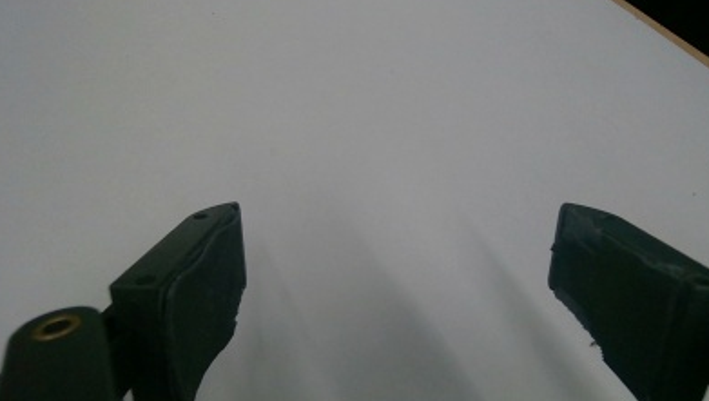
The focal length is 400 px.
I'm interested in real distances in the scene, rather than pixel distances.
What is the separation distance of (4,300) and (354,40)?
180mm

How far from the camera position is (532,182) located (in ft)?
0.578

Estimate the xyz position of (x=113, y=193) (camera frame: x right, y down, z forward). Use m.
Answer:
(-0.077, -0.002, 0.127)

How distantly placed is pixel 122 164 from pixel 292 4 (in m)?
0.137

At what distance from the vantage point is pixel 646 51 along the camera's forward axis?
29.8 cm

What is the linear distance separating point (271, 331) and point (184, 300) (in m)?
0.054

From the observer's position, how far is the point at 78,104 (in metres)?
0.145

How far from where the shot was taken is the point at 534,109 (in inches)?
8.33

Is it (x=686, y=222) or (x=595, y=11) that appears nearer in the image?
(x=686, y=222)

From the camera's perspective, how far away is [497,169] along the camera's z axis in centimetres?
17.6

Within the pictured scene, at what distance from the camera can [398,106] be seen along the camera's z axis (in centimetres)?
18.7

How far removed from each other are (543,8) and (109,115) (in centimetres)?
30.9

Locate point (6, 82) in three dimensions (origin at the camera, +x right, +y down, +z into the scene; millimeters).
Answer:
(-125, -42, 144)

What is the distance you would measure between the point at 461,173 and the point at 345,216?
5.9cm

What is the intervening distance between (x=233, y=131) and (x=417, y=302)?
9.4 cm

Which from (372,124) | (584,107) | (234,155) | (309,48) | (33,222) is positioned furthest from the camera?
(584,107)

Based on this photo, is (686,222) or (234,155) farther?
(686,222)

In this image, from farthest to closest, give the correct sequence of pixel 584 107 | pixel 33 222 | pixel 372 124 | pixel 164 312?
pixel 584 107 → pixel 372 124 → pixel 33 222 → pixel 164 312

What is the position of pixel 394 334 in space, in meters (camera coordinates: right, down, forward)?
(0.012, 0.041, 0.120)

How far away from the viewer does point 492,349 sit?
124 mm

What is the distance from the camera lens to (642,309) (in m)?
0.070

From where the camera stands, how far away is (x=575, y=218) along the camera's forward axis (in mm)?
88

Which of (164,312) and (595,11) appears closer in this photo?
(164,312)
